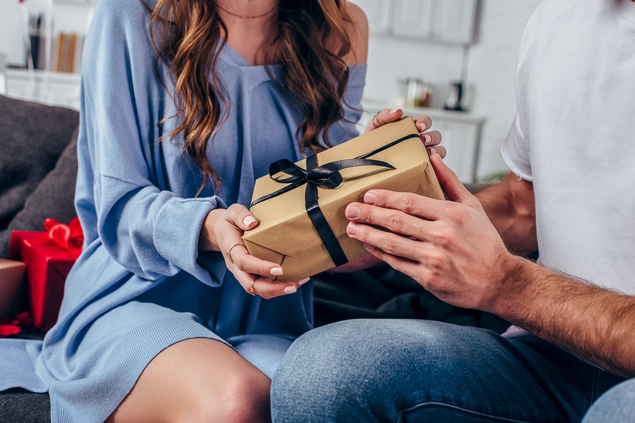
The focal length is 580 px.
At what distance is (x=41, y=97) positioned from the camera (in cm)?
428

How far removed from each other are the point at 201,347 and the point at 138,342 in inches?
4.1

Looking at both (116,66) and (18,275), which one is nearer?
(116,66)

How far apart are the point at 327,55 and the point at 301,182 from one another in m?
0.54

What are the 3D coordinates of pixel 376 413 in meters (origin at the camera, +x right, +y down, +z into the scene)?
(0.08, 0.26, 0.74)

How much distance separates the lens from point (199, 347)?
883 mm

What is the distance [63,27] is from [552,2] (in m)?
4.54

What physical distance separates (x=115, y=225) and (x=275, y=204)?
42 cm

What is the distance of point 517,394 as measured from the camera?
84 centimetres

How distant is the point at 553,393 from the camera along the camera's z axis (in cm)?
88

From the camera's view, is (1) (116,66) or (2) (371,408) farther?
(1) (116,66)

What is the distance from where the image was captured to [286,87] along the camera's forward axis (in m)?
1.23

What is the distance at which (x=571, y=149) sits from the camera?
42.5 inches

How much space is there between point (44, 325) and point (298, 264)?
0.79 m

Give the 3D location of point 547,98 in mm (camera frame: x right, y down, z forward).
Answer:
(453, -223, 1139)

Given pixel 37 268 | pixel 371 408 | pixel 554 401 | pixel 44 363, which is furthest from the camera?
pixel 37 268

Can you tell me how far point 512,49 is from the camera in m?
4.72

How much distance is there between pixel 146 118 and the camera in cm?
111

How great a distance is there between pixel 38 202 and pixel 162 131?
61 cm

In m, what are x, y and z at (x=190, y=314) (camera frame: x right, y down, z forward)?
(-0.23, 0.18, 1.03)

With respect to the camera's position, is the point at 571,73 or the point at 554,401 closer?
the point at 554,401

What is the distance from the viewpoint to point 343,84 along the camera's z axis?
1310 mm

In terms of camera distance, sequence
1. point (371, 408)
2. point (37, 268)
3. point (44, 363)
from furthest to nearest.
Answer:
point (37, 268) > point (44, 363) > point (371, 408)
